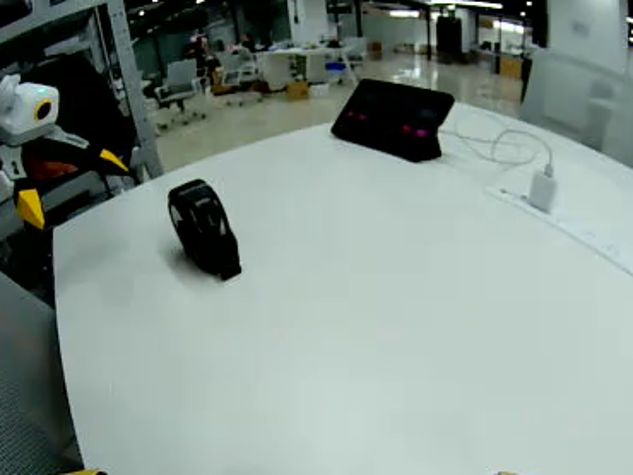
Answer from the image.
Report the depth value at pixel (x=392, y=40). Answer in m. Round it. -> 5.28 metres
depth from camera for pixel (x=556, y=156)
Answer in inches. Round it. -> 24 inches
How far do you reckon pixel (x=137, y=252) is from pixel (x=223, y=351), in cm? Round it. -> 24 centimetres
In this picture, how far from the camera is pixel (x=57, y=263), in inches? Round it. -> 17 inches
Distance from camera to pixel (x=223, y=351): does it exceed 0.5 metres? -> nope
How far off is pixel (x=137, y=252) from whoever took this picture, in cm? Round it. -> 43 centimetres
